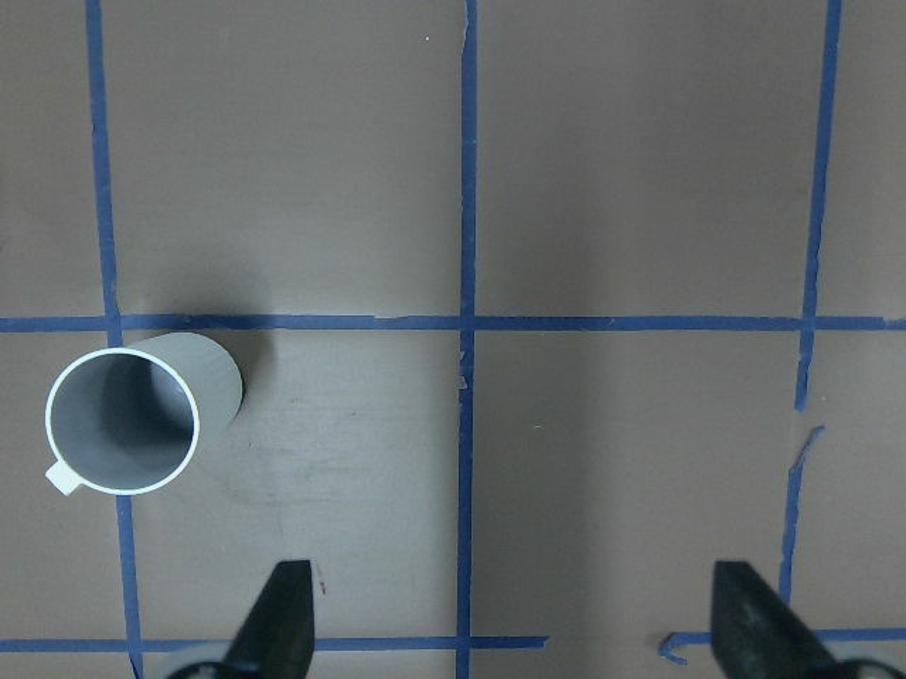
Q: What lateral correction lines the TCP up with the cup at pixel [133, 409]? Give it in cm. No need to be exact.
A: Left 23 centimeters
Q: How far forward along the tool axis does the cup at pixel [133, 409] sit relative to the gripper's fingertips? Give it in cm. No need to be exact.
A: 28 centimeters
